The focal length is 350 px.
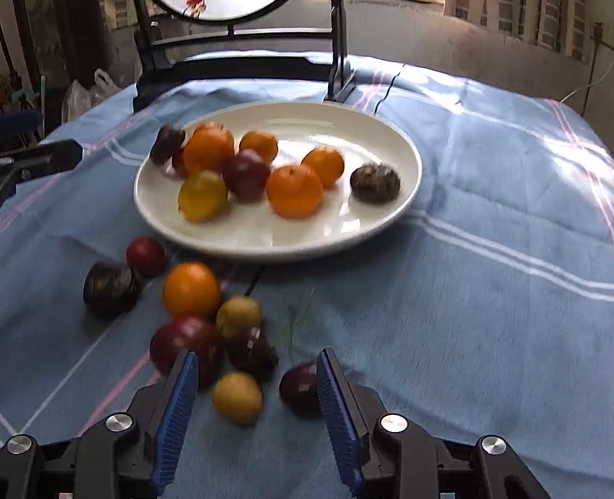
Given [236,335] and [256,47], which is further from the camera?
[256,47]

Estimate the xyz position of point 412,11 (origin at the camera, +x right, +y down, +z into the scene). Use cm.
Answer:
(36.0, -74.7, 87.1)

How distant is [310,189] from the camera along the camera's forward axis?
26.1 cm

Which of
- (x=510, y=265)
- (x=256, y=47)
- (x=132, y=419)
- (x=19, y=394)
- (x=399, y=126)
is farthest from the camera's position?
(x=256, y=47)

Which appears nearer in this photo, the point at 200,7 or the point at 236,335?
the point at 236,335

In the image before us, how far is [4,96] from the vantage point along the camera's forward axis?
5.176 ft

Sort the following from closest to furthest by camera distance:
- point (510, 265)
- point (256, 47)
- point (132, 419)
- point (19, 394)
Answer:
1. point (132, 419)
2. point (19, 394)
3. point (510, 265)
4. point (256, 47)

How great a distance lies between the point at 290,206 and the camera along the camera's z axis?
0.262 metres

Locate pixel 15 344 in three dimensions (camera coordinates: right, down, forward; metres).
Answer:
(-0.218, 0.070, 0.186)

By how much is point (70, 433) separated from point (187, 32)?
4.862 ft

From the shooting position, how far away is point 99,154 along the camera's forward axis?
0.371m

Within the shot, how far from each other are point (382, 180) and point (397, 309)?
11.0cm

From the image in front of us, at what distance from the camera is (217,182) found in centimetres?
26.0

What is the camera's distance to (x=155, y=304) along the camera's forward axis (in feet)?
0.728

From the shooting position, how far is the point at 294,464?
5.82 inches

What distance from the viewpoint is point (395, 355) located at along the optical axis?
0.194 meters

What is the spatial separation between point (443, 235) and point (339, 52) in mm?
317

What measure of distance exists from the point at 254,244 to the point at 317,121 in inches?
7.73

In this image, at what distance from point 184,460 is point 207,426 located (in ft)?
0.076

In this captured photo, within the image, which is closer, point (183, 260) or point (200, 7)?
point (183, 260)

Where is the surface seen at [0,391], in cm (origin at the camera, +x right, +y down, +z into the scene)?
(-21.1, 9.8, 15.5)

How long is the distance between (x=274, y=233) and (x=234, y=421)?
0.146m

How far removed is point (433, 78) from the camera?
0.565 meters
